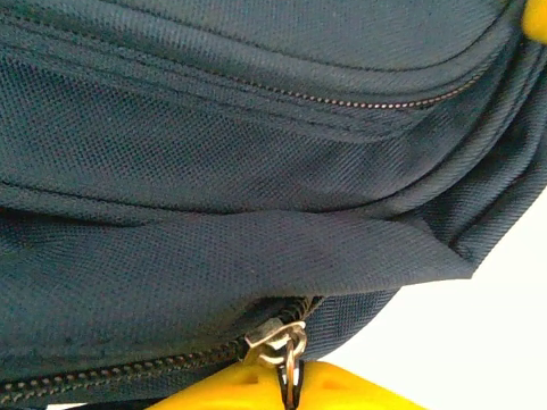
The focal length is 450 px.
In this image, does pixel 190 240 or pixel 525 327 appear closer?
pixel 190 240

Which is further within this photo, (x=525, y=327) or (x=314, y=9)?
(x=525, y=327)

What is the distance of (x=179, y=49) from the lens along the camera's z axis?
8.7 centimetres

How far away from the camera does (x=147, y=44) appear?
85mm

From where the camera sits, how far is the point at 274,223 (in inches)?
4.13

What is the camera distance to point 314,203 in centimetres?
11.1

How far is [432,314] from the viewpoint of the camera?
0.487ft

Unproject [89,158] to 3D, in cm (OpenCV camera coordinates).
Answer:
(-3.9, -1.0, 9.5)

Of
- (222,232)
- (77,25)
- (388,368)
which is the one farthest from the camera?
(388,368)

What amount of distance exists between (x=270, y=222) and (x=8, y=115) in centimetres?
5.7

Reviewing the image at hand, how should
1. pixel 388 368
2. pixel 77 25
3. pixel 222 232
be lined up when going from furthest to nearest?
pixel 388 368, pixel 222 232, pixel 77 25

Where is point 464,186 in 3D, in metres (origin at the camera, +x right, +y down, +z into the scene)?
(0.055, -0.005, 0.127)

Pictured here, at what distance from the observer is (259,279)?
0.318 feet

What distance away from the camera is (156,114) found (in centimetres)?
9.6

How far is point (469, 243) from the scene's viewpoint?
0.13 m

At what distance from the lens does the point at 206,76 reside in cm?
9.3

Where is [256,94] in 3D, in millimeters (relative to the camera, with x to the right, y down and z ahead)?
(-4, -24, 97)

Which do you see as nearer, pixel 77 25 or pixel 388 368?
pixel 77 25

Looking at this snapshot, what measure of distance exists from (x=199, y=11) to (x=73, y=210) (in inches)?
1.89

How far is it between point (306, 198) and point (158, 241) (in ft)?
0.12

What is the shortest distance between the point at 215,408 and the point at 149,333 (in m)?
0.03

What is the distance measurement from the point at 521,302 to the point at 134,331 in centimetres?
13.2

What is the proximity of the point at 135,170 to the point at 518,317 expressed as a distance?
5.39 inches
